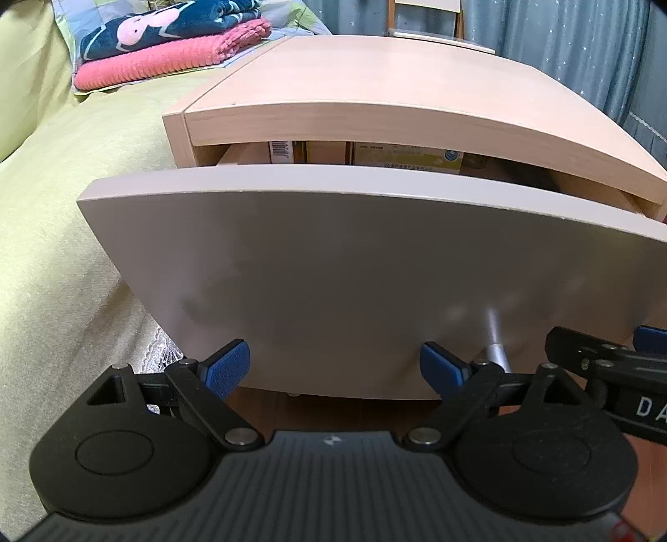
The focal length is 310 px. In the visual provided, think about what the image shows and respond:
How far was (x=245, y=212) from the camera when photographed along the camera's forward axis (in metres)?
0.096

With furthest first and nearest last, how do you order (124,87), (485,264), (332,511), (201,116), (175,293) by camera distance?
(124,87), (201,116), (175,293), (485,264), (332,511)

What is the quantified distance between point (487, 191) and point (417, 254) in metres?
0.031

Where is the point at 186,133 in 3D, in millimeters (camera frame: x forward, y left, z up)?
(163, 92, 84)

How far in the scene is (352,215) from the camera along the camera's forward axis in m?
0.093

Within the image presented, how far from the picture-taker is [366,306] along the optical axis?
12.4cm

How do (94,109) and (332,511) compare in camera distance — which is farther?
(94,109)

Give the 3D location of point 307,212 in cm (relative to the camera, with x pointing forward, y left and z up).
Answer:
(9.4, 0.9, 1.8)

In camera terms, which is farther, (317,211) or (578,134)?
(578,134)

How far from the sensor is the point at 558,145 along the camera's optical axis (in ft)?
0.473

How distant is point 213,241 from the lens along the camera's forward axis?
10.7 centimetres

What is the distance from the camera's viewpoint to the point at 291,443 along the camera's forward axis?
0.193ft

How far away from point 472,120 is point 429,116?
0.025 metres

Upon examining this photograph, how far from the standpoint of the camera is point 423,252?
0.101m

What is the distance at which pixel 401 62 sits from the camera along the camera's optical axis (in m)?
0.224

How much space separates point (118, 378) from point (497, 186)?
139mm

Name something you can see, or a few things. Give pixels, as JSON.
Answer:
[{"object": "barcode", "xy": [280, 151]}]

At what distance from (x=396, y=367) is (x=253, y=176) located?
119mm
